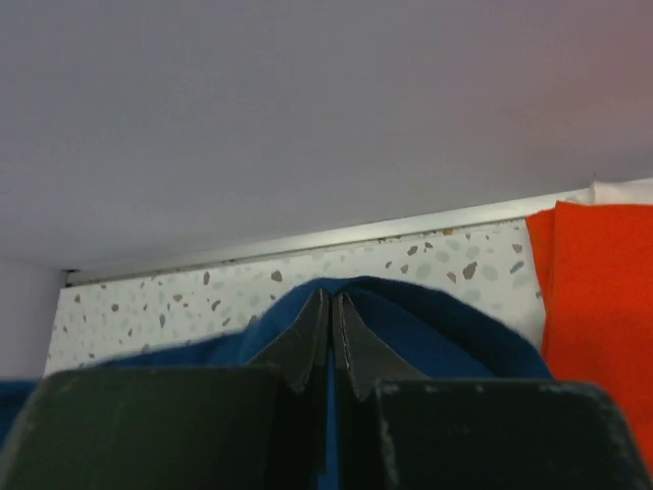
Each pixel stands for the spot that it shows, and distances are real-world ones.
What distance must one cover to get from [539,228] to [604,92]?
0.460ft

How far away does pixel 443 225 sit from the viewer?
0.455 meters

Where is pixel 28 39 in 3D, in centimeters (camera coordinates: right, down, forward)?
(-16.7, -11.6, 21.7)

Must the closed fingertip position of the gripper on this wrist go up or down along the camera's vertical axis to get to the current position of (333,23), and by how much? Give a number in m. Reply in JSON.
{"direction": "up", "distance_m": 0.136}

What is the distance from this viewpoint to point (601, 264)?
316 mm

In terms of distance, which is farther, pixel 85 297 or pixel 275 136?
pixel 85 297

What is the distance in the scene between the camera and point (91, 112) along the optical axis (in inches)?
11.04

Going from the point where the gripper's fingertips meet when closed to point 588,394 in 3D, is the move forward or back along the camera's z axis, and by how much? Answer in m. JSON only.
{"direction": "back", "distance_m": 0.117}

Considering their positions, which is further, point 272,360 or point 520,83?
point 520,83

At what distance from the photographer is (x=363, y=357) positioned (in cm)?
8.4

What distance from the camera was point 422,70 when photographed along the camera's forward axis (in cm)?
24.1

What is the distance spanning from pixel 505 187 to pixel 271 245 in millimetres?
308

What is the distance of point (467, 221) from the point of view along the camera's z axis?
17.44 inches

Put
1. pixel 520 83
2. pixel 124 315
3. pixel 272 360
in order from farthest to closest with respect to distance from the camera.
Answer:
pixel 124 315 > pixel 520 83 > pixel 272 360

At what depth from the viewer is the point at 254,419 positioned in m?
0.031

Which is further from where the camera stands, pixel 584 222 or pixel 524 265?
pixel 524 265

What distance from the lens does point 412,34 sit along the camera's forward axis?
8.42 inches

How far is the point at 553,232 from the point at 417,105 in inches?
6.97

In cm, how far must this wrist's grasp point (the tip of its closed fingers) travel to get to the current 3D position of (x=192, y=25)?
16.5

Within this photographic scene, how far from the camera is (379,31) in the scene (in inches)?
8.36

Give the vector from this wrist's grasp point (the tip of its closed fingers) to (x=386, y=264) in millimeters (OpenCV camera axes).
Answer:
(62, -2, 325)

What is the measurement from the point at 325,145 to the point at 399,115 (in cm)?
6.6

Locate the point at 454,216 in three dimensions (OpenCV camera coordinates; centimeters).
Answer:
(13.4, -3.9, 45.0)

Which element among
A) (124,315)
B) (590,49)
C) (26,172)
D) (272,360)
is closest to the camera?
(272,360)

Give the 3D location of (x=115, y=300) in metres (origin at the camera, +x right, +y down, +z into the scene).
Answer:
(-0.375, 0.084, 0.683)

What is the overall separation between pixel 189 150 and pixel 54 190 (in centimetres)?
18.2

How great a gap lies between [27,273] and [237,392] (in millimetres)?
922
